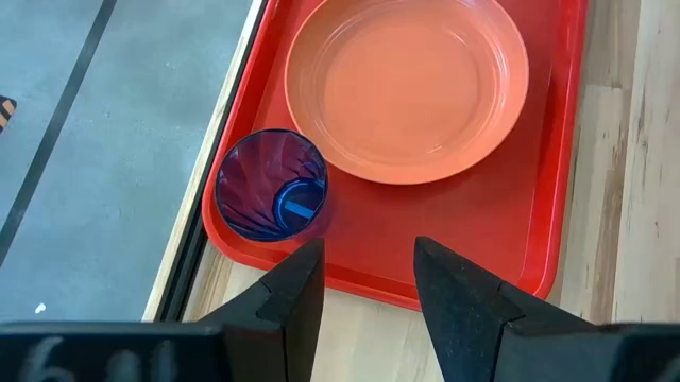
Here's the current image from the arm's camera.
So how far away from us is point [116, 54] in this picture?
Roughly 154.9 centimetres.

Point [103, 94] is further than point [259, 45] by how much?
Roughly 109.8 centimetres.

Looking at this photo, what's the depth of point [557, 275]?
Roughly 33.0 centimetres.

In this image, which is closer: the cup @ [271, 186] or point [142, 144]?
The cup @ [271, 186].

Could you estimate how far point [60, 73] is from the camera?
Roughly 156.7 centimetres.

Judge whether point [456, 331] lies more than 3.9 centimetres away from the camera. (Y/N)
Y.

What's the as-the-crow-flies distance from the cup @ [271, 186] to point [116, 54]?
Roughly 165.5 centimetres.

